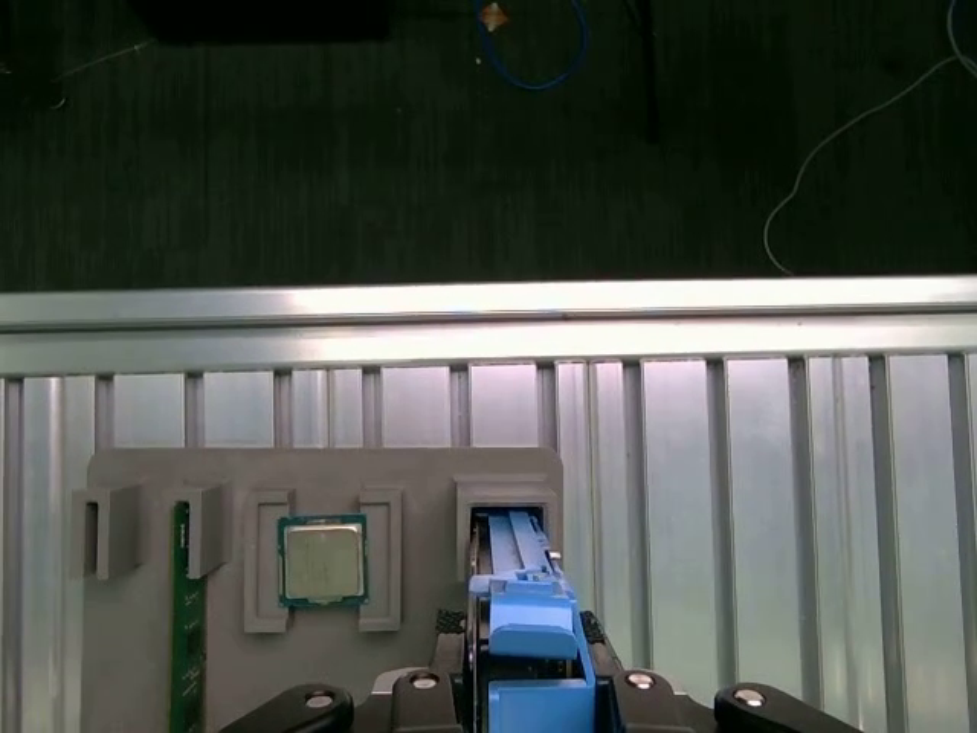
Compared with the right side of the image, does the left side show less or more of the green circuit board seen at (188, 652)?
More
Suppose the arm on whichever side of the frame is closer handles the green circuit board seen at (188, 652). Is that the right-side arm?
No
